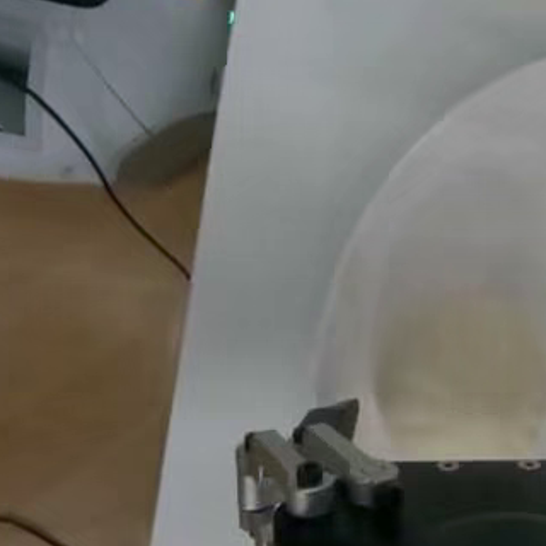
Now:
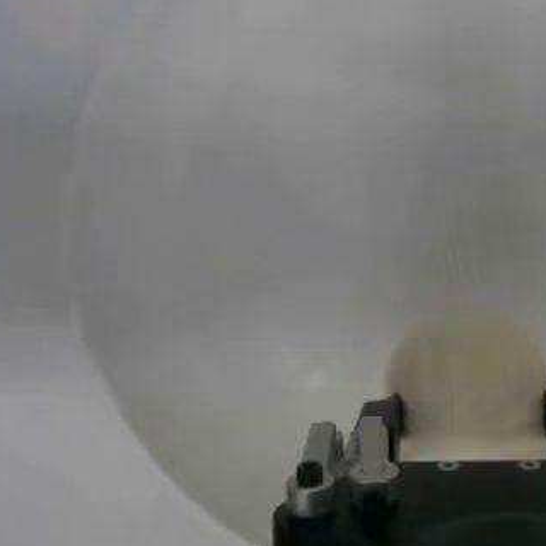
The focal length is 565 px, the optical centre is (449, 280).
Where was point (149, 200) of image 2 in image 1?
[388, 335]
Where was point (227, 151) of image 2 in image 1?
[463, 294]
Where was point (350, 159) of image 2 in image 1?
out of view
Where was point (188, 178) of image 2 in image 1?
[425, 316]
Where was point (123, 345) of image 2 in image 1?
hidden
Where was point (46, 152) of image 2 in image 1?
[299, 279]
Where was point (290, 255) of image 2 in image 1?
[505, 395]
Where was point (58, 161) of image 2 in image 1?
[308, 287]
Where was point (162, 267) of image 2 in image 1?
[391, 397]
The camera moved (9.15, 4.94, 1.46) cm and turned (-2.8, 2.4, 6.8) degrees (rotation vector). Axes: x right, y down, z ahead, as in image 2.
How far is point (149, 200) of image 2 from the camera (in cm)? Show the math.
Same point in image 1: (388, 335)
Lens distortion: small
Corrected for the turn = (388, 335) rotated by (2.8, -2.4, -6.8) degrees = (370, 316)
Parallax in x = 370 - 149 = 221 px
Pixels from centre = 370 - 449 = -79 px
Depth = (focal length * move right - pixels from centre * move ahead) / parallax = (565 * 9.15 - (-79) * 1.46) / 221 = (5169.75 - (-115.34)) / 221 = 5285.09 / 221 = 23.9 cm
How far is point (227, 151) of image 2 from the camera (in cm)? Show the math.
Same point in image 1: (463, 294)
Lens distortion: small
Corrected for the turn = (463, 294) rotated by (2.8, -2.4, -6.8) degrees = (439, 266)
Parallax in x = 439 - 227 = 212 px
Pixels from centre = 439 - 449 = -10 px
Depth = (focal length * move right - pixels from centre * move ahead) / parallax = (565 * 9.15 - (-10) * 1.46) / 212 = (5169.75 - (-14.6)) / 212 = 5184.35 / 212 = 24.5 cm
